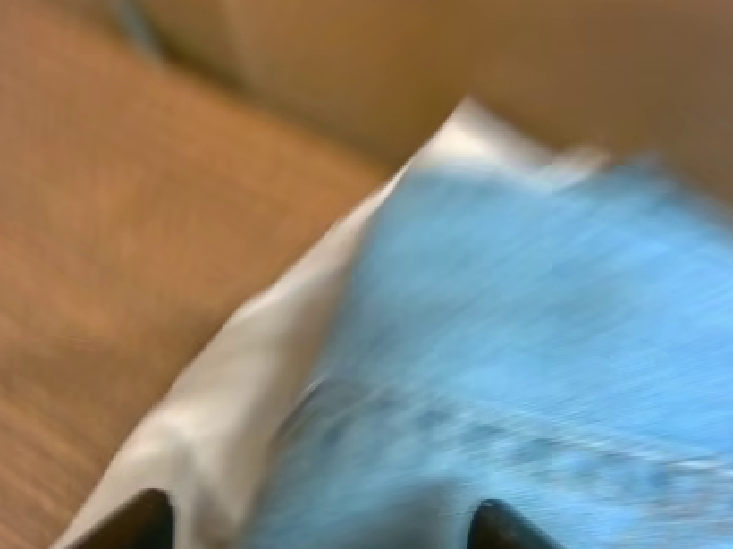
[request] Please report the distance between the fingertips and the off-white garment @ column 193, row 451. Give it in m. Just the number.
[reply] 0.070
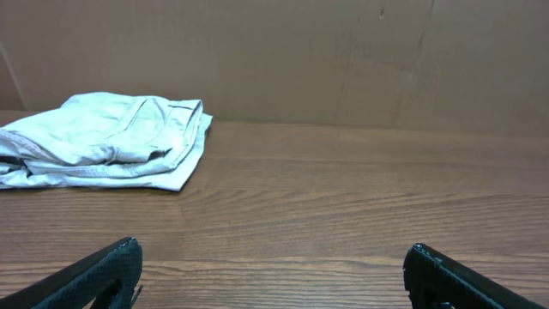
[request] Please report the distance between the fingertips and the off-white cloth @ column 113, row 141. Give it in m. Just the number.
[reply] 0.398
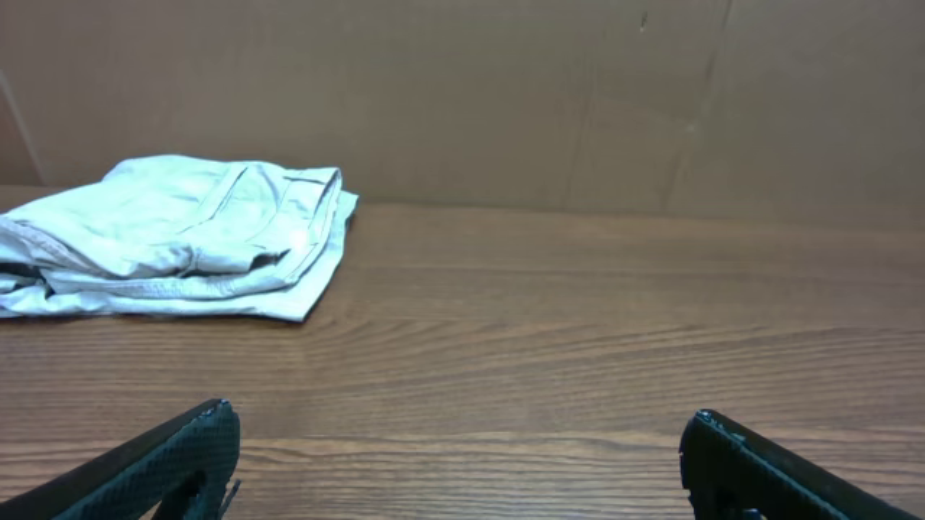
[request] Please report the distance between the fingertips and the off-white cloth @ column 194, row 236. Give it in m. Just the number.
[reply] 0.403
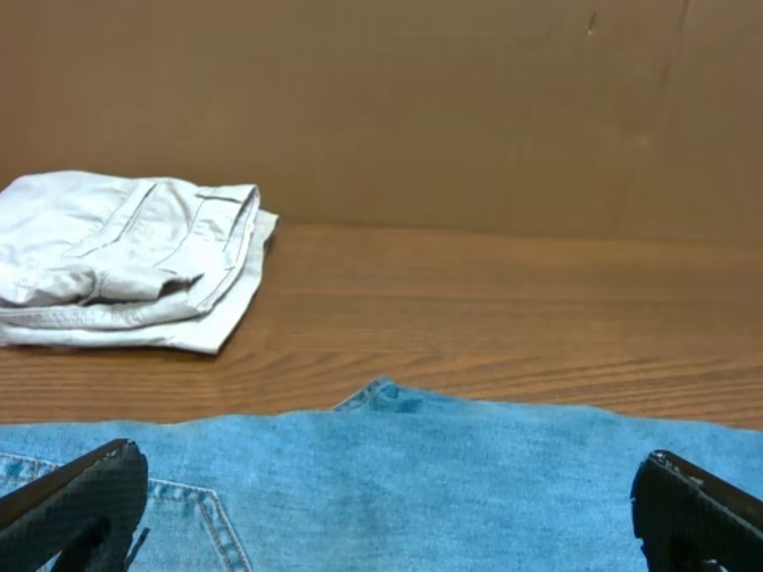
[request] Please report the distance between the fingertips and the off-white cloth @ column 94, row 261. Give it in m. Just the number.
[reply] 0.400
